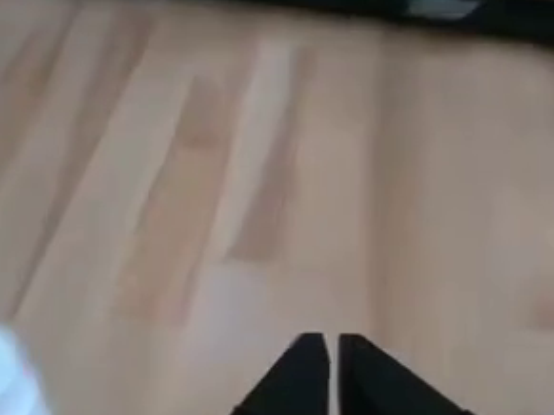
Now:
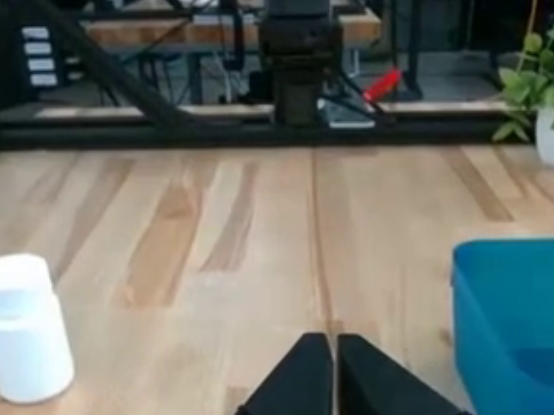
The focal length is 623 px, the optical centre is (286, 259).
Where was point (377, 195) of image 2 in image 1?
[460, 139]
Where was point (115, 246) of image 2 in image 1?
[119, 193]
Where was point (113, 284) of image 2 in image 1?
[114, 270]
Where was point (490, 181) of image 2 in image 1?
out of view
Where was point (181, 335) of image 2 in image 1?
[196, 385]
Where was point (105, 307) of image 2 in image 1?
[102, 314]
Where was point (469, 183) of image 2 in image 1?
out of view
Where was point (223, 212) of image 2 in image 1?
[262, 143]
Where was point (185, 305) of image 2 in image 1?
[204, 325]
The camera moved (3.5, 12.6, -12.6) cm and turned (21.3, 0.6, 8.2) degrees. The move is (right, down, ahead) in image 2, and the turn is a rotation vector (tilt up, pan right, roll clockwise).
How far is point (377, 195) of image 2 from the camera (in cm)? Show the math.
Match in image 1: (460, 139)
Lens distortion: small
Corrected for the turn = (460, 139) rotated by (-21.3, -0.6, -8.2) degrees = (449, 349)
Shift in y = 349 - 195 = 154 px
Pixels from centre = 349 - 259 = 90 px
Depth = (focal length * move down - pixels from centre * move ahead) / shift = (623 * 12.6 - 90 * (-12.6)) / 154 = (7849.8 - (-1134)) / 154 = 8983.8 / 154 = 58.3 cm
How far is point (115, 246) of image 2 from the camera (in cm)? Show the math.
Match in image 1: (119, 193)
Lens distortion: small
Corrected for the turn = (119, 193) rotated by (-21.3, -0.6, -8.2) degrees = (115, 455)
Shift in y = 455 - 246 = 209 px
Pixels from centre = 455 - 259 = 196 px
Depth = (focal length * move down - pixels from centre * move ahead) / shift = (623 * 12.6 - 196 * (-12.6)) / 209 = (7849.8 - (-2469.6)) / 209 = 10319.4 / 209 = 49.4 cm
